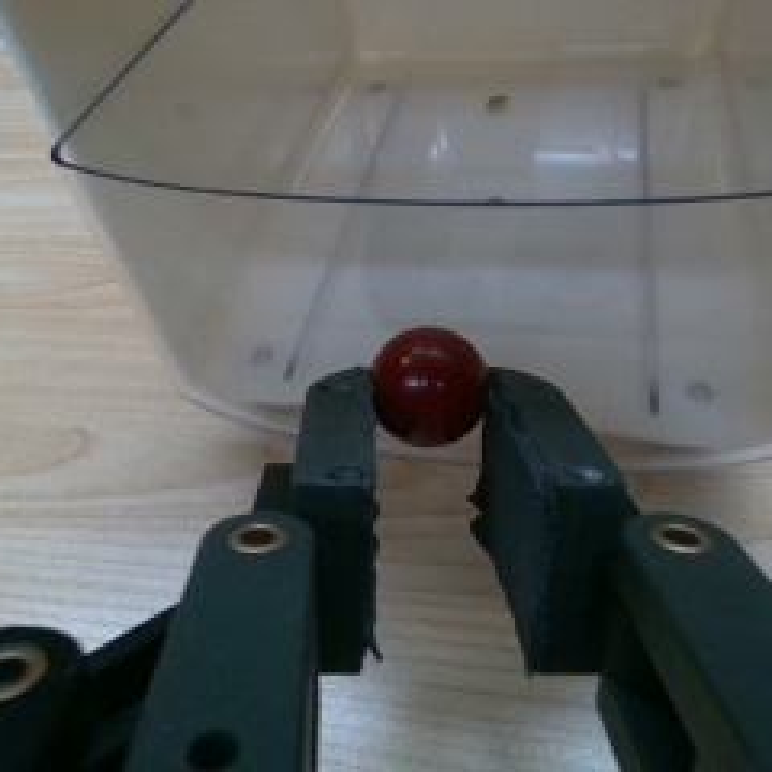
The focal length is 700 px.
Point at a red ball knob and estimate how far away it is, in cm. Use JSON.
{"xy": [426, 365], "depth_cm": 10.2}
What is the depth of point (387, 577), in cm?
14.5
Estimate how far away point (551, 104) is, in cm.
26.2
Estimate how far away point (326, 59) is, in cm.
27.5
